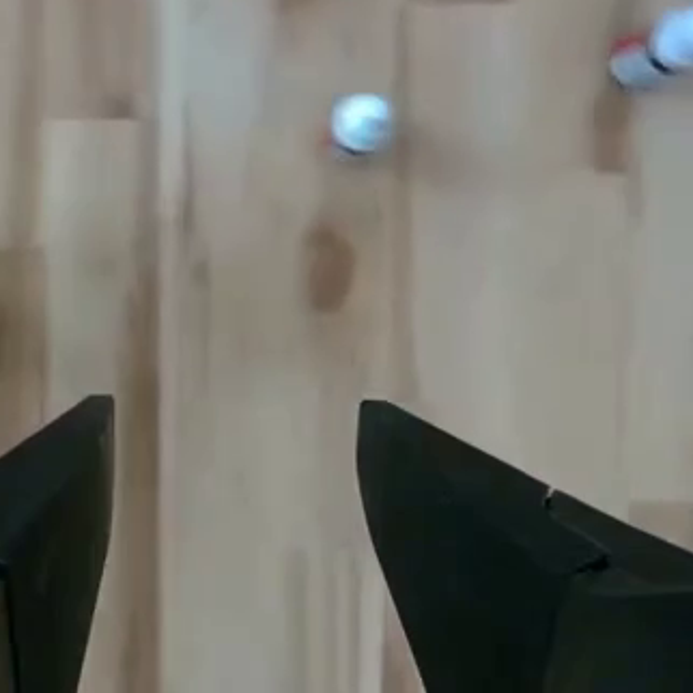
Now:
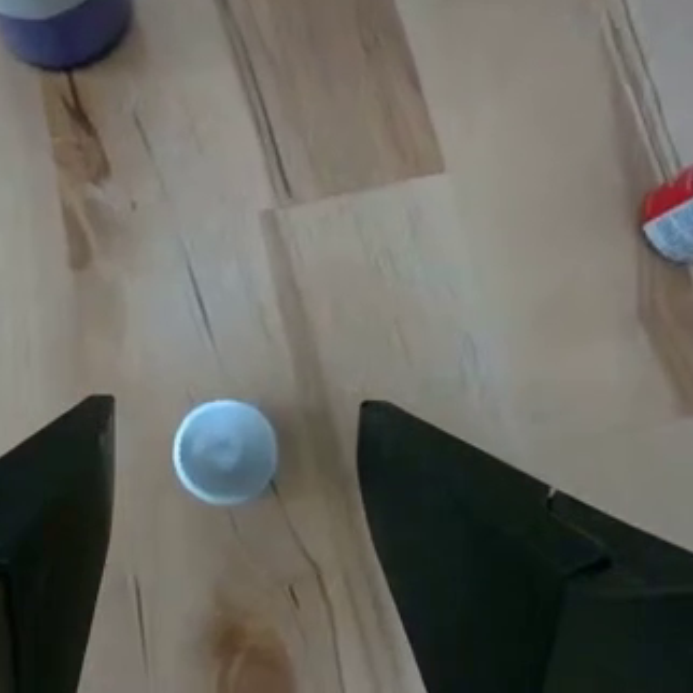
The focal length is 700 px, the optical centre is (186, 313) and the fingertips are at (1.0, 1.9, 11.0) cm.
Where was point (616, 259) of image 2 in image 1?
[588, 81]
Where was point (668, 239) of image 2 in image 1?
[620, 72]
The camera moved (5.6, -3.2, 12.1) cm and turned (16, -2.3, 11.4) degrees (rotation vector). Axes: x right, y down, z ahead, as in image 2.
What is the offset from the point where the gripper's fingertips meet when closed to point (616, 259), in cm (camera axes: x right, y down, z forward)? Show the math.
In image 1: (588, 81)
Lens distortion: too large to triangulate
Depth ≈ 15.1 cm
Right of the camera = (x − centre x) × depth ÷ focal length = (616 − 186) × 15.1 ÷ 700 = 9.3 cm
Down from the camera = (y − centre y) × depth ÷ focal length = (259 − 313) × 15.1 ÷ 700 = -1.2 cm
From the fingertips = (right, down, depth) − fingertips = (9.3, -1.2, 15.1) − (1.0, 1.9, 11.0) = (8.3, -3.1, 4.1) cm
Between the fingers? no
